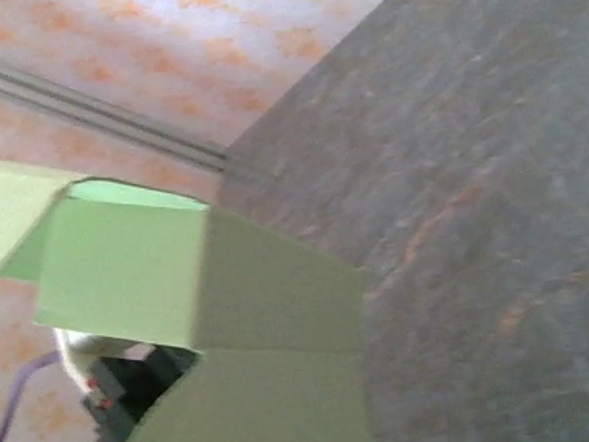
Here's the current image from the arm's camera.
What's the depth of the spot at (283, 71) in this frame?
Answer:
729 mm
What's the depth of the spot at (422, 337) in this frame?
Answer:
397 mm
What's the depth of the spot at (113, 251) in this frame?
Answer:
158 mm
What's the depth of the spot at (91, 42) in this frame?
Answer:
729 mm
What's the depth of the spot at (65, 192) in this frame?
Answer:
122 mm
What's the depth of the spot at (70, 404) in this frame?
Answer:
735 mm
